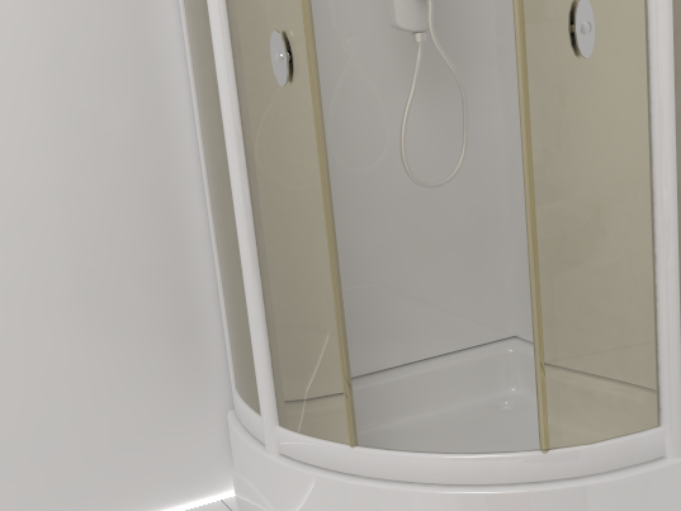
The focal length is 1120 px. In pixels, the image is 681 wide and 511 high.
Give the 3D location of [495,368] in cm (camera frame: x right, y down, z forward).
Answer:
(43, 31, 312)

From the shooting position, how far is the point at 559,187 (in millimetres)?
2135

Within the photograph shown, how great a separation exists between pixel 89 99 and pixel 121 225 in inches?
11.9

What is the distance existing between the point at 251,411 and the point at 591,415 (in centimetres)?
82

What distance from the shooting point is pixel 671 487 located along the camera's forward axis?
2.31 meters

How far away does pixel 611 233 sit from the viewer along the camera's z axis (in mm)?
2184

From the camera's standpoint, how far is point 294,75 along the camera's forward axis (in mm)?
2226

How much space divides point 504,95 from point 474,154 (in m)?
0.17

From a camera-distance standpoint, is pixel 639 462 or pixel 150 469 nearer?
pixel 639 462

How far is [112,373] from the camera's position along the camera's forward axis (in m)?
2.73

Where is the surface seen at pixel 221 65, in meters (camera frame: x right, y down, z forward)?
(-0.25, -0.39, 2.35)

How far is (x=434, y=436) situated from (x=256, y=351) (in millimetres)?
636

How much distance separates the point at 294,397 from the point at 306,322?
0.19 meters

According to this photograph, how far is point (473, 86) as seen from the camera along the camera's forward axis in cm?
302

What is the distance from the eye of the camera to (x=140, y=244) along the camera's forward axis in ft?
8.88

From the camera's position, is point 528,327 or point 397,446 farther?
point 528,327

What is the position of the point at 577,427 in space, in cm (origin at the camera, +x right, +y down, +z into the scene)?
(47, 34, 224)

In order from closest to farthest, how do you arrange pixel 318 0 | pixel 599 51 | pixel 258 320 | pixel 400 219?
pixel 599 51
pixel 258 320
pixel 318 0
pixel 400 219

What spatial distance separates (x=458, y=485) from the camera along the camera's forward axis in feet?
7.53

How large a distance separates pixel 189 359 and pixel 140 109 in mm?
630

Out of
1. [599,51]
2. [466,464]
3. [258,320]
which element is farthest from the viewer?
[258,320]

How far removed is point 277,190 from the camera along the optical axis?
2.33 metres
